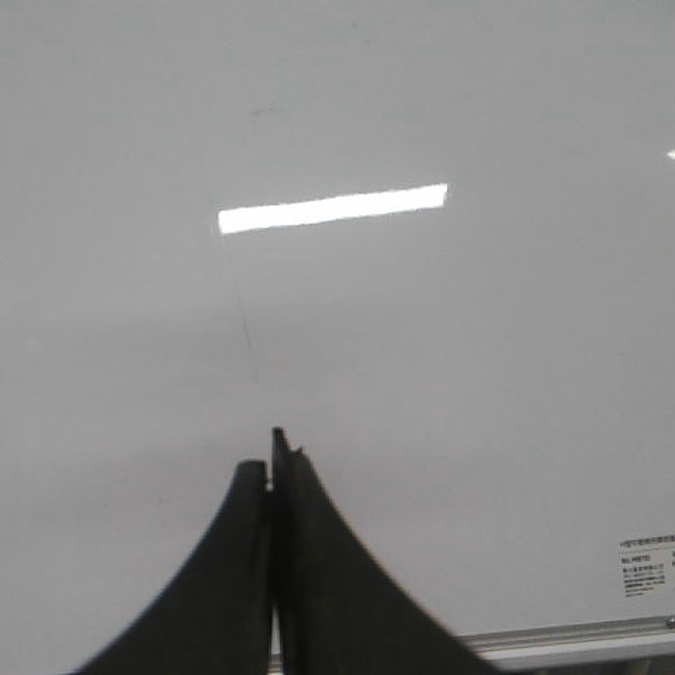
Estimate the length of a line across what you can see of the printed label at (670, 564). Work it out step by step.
True size: about 2.6 cm
Edge pixels: (667, 535), (673, 591)
Size in the image = sqrt((673 - 667)^2 + (591 - 535)^2) = 56 px
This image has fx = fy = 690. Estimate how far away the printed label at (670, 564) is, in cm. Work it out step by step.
Distance from the camera = focal length * true size / size in the image = 690 * 2.6 / 56 = 32.0 cm
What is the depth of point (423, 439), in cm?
31.2
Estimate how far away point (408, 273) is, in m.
0.30
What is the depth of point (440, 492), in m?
0.31
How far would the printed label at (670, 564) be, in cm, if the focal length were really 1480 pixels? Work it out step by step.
Distance from the camera = focal length * true size / size in the image = 1480 * 2.6 / 56 = 68.7 cm
